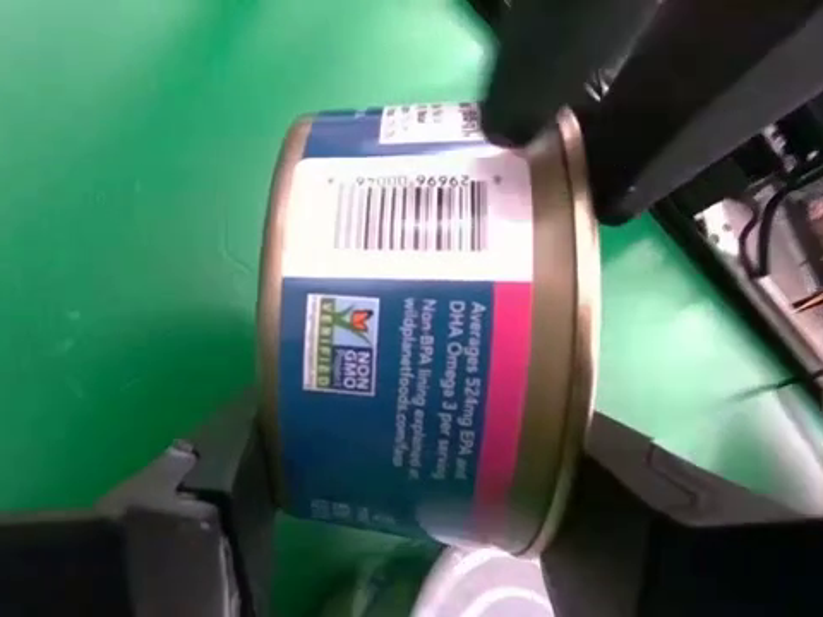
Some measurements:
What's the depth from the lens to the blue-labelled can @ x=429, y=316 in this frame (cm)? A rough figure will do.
I'd estimate 7 cm.
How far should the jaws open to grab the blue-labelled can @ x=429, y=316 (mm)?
About 43 mm across.
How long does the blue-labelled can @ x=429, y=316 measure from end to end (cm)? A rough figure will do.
Around 7 cm long.
